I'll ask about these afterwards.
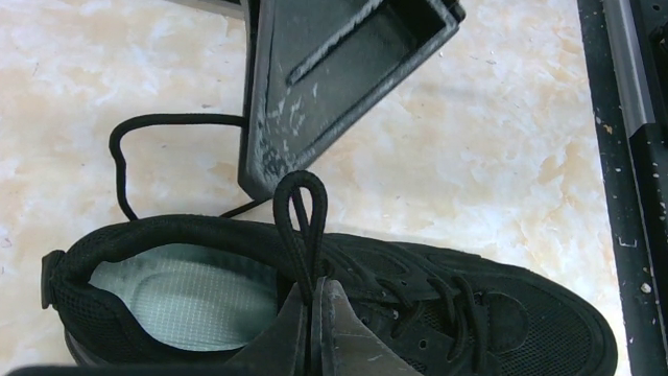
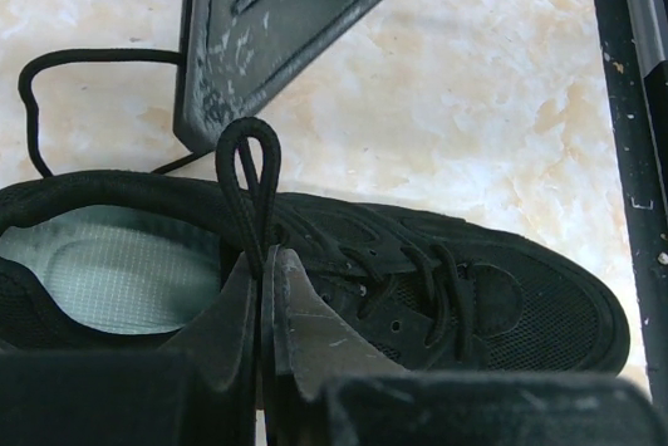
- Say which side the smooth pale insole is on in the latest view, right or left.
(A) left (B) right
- A
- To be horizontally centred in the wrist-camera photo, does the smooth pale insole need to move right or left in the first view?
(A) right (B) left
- A
